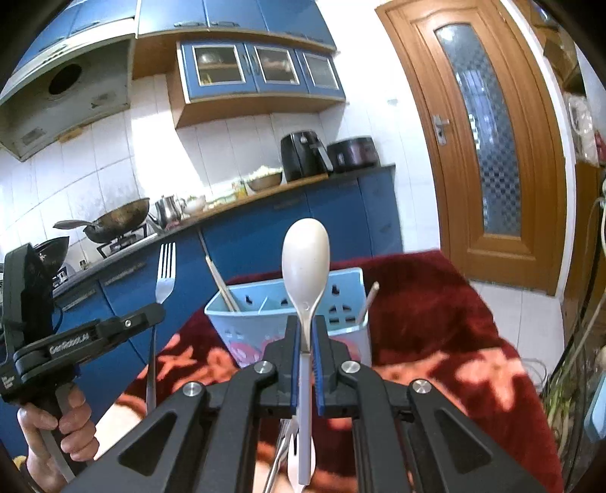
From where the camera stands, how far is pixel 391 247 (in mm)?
1443

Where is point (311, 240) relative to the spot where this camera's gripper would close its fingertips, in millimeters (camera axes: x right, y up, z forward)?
(3, 50, 8)

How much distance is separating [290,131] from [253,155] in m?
0.35

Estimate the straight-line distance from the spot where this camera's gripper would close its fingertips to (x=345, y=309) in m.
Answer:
0.17

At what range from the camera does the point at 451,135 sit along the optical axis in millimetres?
969

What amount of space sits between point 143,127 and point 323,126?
1.29 m

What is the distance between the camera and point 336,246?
1109 millimetres

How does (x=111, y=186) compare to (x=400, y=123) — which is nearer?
(x=111, y=186)

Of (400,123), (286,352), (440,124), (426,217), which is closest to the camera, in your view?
(286,352)

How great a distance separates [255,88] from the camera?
91.1 centimetres

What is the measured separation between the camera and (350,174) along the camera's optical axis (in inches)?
42.52

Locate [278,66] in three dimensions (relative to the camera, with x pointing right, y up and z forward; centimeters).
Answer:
(-14.5, 111.1, 96.1)

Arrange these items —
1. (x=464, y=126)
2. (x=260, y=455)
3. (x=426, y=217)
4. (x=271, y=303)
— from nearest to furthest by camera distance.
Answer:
1. (x=260, y=455)
2. (x=271, y=303)
3. (x=464, y=126)
4. (x=426, y=217)

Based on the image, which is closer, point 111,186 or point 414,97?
point 111,186

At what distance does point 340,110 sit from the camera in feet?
4.63

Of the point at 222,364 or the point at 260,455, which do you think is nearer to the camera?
the point at 260,455

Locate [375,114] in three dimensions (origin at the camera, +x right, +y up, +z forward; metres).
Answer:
(0.473, 0.977, 1.246)

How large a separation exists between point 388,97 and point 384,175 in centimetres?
53.5

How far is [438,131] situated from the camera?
1010 millimetres

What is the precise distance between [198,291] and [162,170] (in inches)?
29.25

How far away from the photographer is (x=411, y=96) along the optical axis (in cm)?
101.5

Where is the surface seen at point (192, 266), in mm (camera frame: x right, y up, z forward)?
(-360, -8, 695)

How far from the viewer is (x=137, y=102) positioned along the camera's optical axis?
78.3 cm

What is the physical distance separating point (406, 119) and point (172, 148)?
1.36m

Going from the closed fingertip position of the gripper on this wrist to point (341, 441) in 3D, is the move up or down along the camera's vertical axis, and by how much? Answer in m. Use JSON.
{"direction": "down", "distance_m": 0.129}

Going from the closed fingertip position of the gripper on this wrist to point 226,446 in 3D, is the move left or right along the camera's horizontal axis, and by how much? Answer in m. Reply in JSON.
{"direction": "left", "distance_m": 0.020}

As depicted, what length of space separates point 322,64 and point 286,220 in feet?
3.99
